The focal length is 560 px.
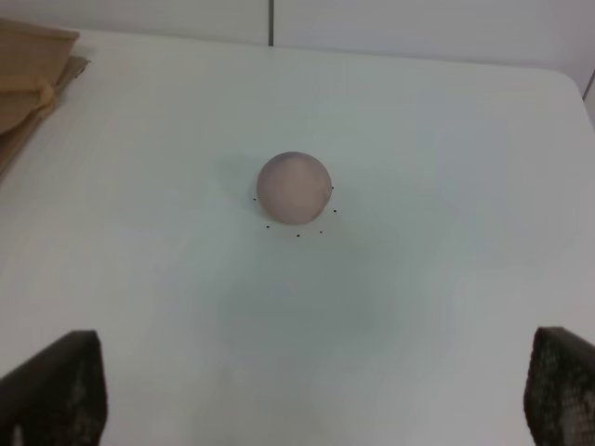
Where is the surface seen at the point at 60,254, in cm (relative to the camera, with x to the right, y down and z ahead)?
(-20.2, 2.6, 48.2)

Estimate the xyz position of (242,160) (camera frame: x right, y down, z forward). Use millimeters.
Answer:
(-57, -64, 566)

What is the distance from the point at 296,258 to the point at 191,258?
0.089 meters

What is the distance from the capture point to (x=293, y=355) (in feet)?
1.384

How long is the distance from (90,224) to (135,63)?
0.255 m

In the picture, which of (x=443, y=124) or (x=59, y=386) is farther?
(x=443, y=124)

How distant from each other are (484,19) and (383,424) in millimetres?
498

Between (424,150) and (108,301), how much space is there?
0.337 meters

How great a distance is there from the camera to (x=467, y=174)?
0.558 metres

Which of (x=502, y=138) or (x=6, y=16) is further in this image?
(x=6, y=16)

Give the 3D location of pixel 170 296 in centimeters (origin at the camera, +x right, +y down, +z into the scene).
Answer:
(-10.4, 5.9, 45.6)

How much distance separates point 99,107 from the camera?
61.8 cm

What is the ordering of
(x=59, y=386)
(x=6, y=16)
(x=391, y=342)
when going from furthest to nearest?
(x=6, y=16) → (x=391, y=342) → (x=59, y=386)

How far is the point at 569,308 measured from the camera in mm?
456

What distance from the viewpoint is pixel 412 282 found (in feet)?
1.541

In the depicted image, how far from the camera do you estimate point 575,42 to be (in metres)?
0.680

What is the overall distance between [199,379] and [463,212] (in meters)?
0.279

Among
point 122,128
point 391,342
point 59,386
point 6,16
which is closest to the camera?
point 59,386

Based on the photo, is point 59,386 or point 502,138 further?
point 502,138

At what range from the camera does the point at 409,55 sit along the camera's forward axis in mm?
712

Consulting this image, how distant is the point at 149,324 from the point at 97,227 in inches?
4.64

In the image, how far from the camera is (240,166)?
560mm

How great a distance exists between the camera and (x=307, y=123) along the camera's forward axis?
1.994 feet
